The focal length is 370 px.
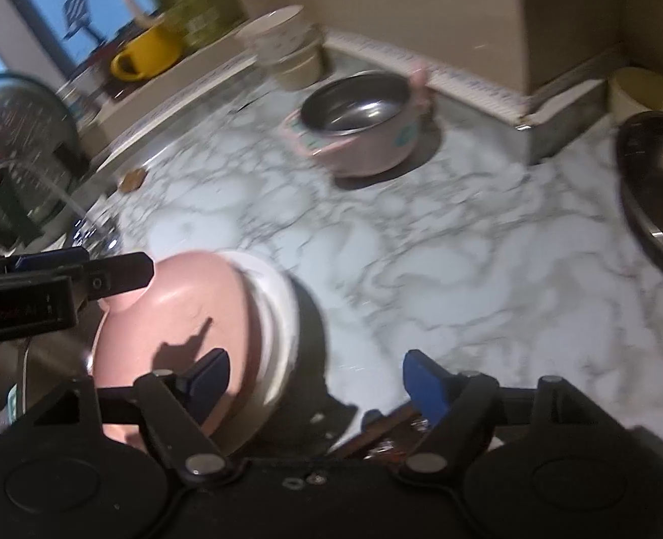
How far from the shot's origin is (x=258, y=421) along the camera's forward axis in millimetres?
243

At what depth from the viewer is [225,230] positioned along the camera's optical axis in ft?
1.38

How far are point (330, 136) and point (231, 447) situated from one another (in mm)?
273

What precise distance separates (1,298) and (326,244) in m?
0.29

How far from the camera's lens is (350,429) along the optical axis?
0.25m

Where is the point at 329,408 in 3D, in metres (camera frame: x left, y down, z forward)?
(0.001, 0.103, 0.266)

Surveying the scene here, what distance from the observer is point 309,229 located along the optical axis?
37.6cm

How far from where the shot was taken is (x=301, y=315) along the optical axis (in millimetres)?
321

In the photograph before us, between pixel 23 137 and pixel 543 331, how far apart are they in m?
0.75

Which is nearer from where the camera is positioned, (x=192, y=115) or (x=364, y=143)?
(x=364, y=143)

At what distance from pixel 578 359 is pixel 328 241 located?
24.4 centimetres

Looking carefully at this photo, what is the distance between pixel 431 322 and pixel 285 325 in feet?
0.37

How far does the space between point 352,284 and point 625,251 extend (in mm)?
246

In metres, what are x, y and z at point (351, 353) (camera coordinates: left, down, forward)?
(-0.016, 0.065, 0.286)

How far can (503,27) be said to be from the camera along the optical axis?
0.24m

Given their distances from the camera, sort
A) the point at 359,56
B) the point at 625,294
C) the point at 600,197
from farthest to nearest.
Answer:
the point at 359,56
the point at 600,197
the point at 625,294

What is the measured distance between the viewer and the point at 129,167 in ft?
1.94

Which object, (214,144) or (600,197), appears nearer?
(600,197)

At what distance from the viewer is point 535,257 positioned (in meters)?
0.28

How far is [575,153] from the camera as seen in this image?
321mm

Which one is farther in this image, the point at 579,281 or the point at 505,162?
the point at 505,162

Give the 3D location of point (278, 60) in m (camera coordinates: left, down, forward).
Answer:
(0.080, -0.322, 0.514)

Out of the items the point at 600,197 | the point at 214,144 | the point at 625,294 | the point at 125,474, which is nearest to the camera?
the point at 125,474
